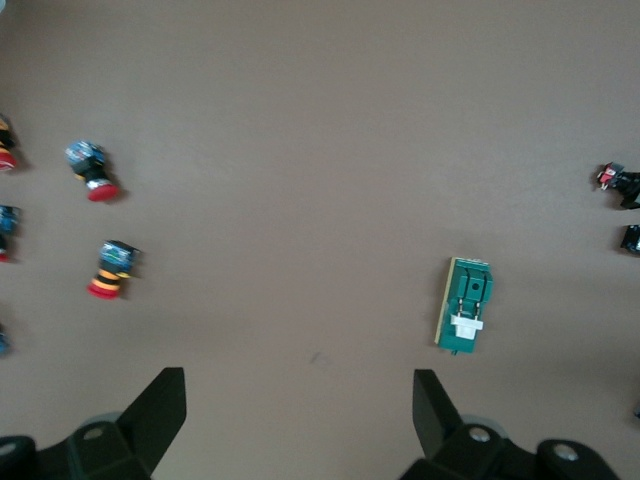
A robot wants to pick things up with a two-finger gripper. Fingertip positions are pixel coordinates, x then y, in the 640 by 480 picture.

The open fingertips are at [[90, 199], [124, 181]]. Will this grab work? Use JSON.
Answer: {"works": true}

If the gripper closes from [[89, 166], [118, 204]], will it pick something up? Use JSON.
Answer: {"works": false, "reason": "finger_hits_object"}

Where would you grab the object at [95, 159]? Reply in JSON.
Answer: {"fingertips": [[80, 182], [114, 163]]}

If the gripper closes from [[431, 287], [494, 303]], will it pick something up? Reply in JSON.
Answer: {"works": true}

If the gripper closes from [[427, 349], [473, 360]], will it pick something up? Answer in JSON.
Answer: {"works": false, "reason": "misses"}

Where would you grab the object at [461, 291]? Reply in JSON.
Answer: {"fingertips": [[438, 299], [485, 308]]}

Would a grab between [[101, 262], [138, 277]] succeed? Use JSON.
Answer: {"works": true}

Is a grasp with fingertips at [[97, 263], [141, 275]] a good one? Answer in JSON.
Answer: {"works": true}

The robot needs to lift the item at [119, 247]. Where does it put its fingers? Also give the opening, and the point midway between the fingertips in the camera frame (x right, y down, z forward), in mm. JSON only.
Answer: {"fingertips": [[116, 300], [121, 237]], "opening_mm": 89, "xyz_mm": [-282, 35, 533]}

